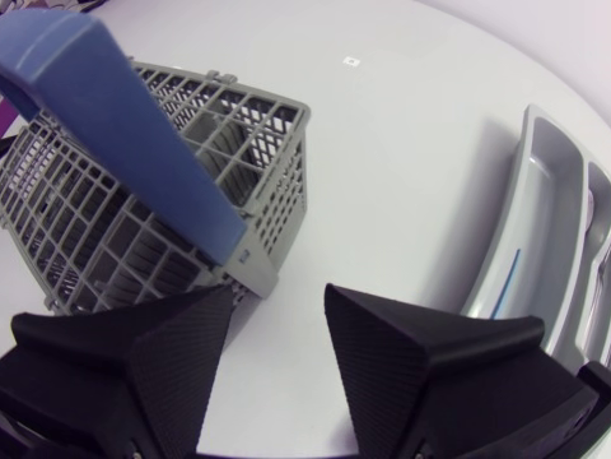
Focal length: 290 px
The distance between the lens and the point at (x=283, y=107) is 129 mm.
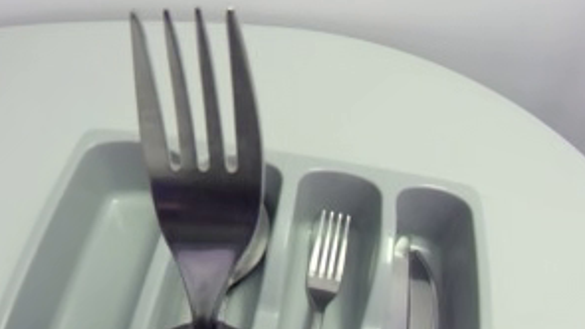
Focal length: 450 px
The distance between the lens and the drawer organizer at (x=40, y=286) is 241 mm.
